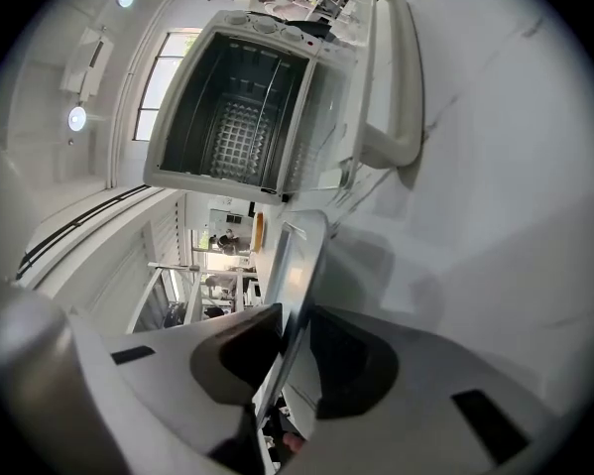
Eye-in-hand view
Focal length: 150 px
Measured point to point, the open toaster oven at pixel x=184, y=156 and the point at x=185, y=250 are 499.1 centimeters apart.
Measured point to point, the point at x=404, y=275 and the point at x=407, y=293 are 1.1 centimeters apart.
In this image, the depth of the open toaster oven at pixel x=184, y=156 is roughly 25.2 centimeters.
The camera sees the point at x=363, y=222 at a depth of 12.0 centimeters.
Relative to the camera, the point at x=378, y=233 sits at a depth of 10.5 centimeters.
The scene depth at the point at x=407, y=293 is 7.8 centimeters.
In the real scene, the point at x=378, y=233 and the point at x=303, y=161 are separated by 20.1 centimeters, point to point.
The distance between the lens and the point at x=262, y=314 is 8.3 centimeters.
